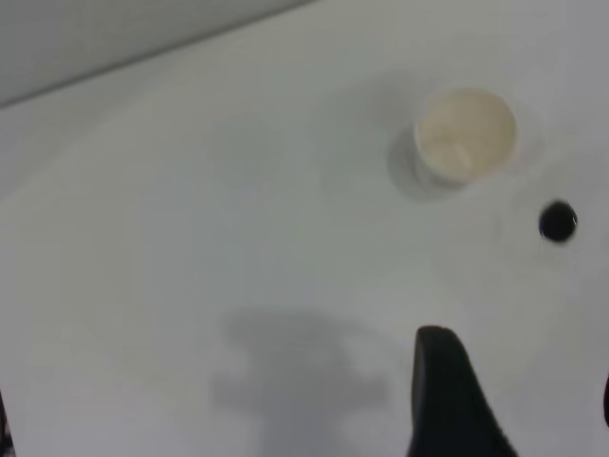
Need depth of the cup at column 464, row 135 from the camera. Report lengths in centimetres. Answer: Roughly 61 cm.
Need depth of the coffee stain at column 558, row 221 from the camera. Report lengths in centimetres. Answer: Roughly 61 cm.
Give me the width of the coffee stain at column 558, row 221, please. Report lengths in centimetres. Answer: roughly 4 cm
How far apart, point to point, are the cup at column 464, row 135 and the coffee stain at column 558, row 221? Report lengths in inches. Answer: 5 in
